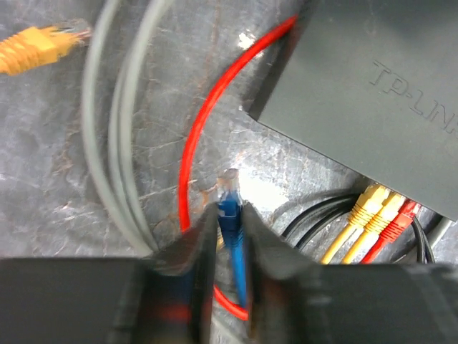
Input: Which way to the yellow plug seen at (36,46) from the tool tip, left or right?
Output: left
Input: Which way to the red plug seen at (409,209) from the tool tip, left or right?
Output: right
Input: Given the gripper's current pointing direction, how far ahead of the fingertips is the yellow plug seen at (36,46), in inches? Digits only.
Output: 1.7
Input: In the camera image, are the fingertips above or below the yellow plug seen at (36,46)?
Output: below
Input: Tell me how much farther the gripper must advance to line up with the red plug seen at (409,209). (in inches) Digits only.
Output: 0.8
